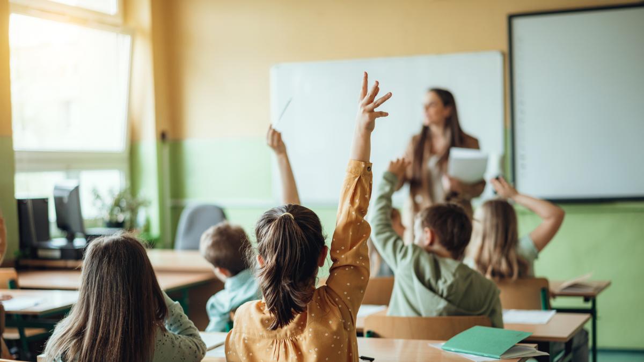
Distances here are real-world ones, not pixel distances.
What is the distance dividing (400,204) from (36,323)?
280 centimetres

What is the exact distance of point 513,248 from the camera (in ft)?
9.75

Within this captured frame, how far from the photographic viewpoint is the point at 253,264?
1.65m

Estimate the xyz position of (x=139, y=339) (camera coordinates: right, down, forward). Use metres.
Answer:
(-0.46, 0.40, 1.71)

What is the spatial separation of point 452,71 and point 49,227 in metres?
3.01

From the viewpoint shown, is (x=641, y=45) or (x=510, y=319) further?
(x=641, y=45)

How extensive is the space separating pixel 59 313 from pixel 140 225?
179 centimetres

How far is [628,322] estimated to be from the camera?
4633 mm

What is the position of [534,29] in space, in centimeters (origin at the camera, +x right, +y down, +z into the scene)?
(147, -105, 471)

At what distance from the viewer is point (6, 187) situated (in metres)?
4.46

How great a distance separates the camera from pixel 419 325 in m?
2.17

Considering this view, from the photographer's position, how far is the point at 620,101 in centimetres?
455

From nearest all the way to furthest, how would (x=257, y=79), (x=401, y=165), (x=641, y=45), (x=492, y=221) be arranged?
(x=401, y=165) < (x=492, y=221) < (x=641, y=45) < (x=257, y=79)

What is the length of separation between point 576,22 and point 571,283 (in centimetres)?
207

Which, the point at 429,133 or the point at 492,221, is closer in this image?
the point at 492,221

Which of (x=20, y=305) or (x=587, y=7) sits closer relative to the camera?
(x=20, y=305)

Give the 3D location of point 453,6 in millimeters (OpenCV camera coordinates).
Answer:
(953, -1266, 4938)

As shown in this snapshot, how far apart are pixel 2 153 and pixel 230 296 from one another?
249cm

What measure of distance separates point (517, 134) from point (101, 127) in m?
3.31

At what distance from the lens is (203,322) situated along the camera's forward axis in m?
4.18

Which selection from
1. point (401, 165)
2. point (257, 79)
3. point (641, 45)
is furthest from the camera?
point (257, 79)

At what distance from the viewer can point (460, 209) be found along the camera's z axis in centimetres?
239

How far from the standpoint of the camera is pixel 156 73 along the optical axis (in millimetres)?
5742
